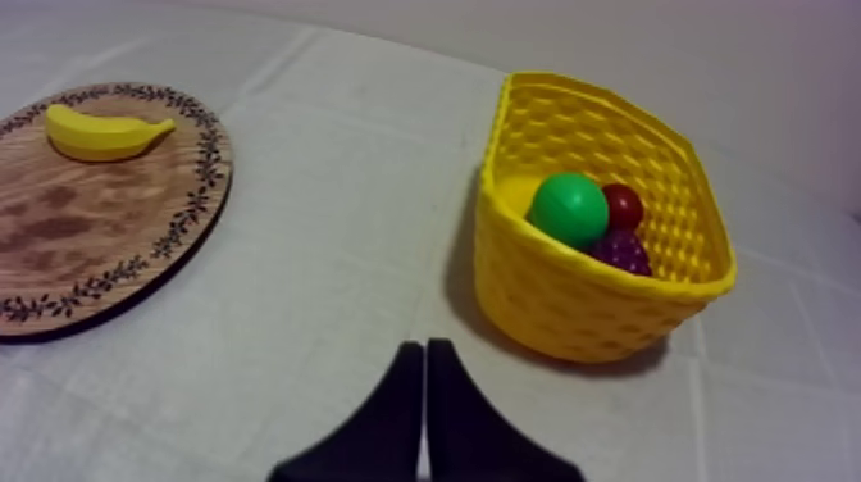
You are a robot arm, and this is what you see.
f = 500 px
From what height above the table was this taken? 26.5 centimeters
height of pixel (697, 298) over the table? 10.1 centimeters
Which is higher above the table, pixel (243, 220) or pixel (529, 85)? Pixel (529, 85)
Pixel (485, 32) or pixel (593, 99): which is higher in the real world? Pixel (593, 99)
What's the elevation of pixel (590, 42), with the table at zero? 7.4 centimeters
